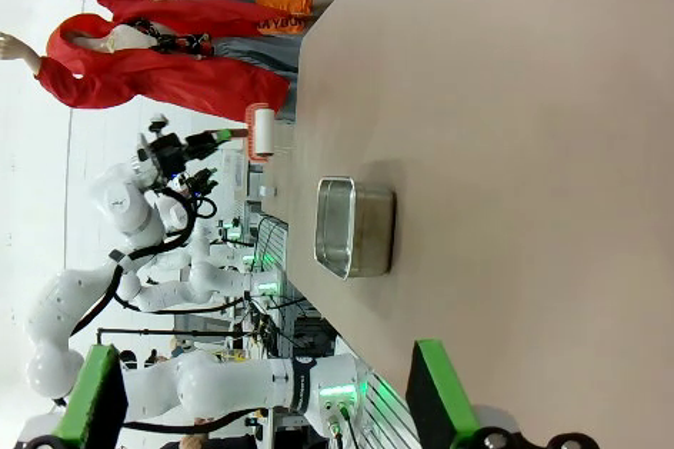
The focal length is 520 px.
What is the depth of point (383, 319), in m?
0.631
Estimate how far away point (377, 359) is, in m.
0.643
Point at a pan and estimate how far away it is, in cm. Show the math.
Location: (354, 226)
Edges: (351, 278), (357, 181)
Size in pixels = √((357 - 351)² + (278 - 181)²) = 97 px
Physical size ≈ 11.6 cm
Depth = focal length × physical size / size in pixels = 520 × 11.6 / 97 = 62.2 cm
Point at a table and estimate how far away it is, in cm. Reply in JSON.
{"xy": [531, 79], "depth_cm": 35.3}
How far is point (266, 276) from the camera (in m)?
2.292
